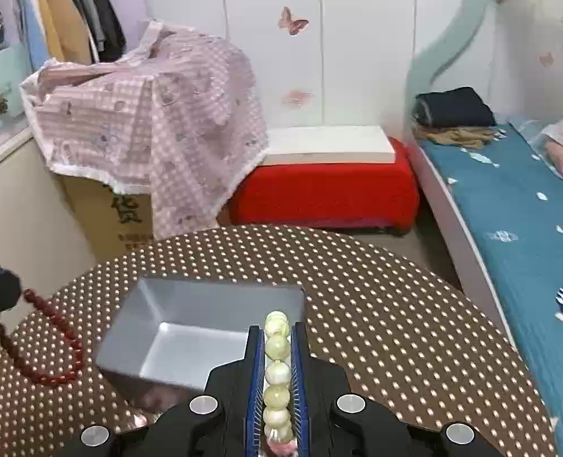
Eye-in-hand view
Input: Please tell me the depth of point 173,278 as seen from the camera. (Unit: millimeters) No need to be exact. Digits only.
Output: 279
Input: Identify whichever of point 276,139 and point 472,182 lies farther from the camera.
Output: point 276,139
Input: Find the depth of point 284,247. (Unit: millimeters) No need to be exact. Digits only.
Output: 400
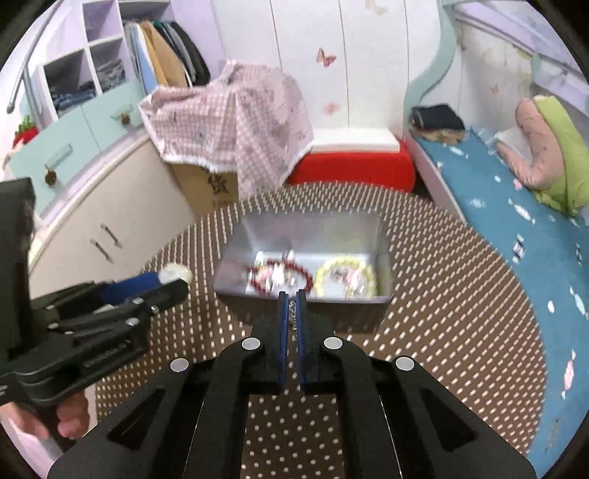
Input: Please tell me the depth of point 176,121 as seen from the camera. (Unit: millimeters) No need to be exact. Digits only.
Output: 738
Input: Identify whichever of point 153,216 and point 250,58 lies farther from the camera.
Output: point 250,58
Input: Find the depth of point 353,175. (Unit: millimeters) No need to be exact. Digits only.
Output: 1252
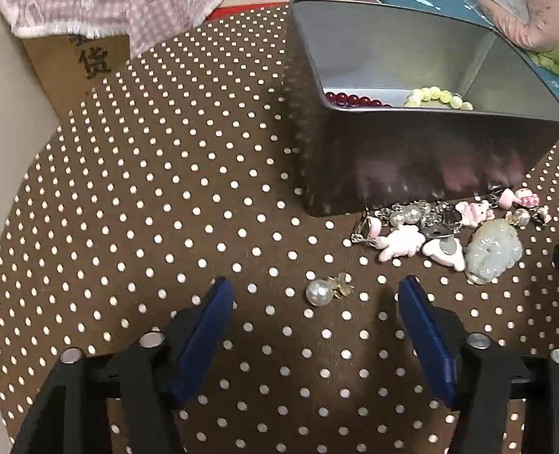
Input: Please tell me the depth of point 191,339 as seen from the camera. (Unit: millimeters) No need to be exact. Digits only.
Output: 79
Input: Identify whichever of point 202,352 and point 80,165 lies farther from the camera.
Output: point 80,165
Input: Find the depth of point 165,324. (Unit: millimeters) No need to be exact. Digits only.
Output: 123
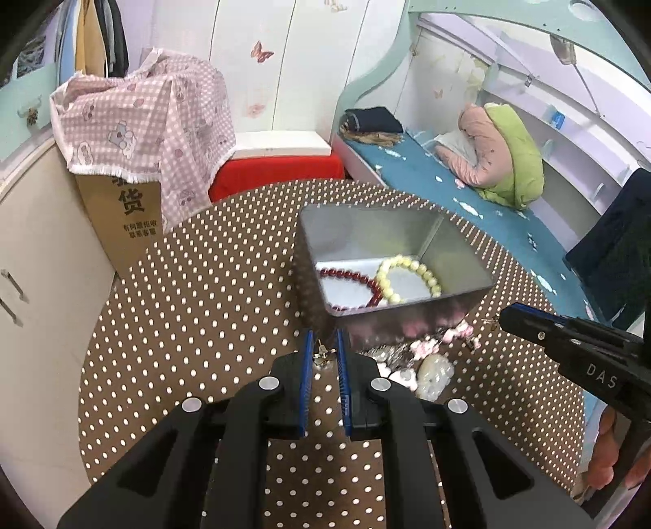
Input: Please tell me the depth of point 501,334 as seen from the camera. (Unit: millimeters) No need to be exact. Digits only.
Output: 223
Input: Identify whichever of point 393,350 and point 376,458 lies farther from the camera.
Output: point 393,350
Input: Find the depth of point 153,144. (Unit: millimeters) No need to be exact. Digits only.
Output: 523
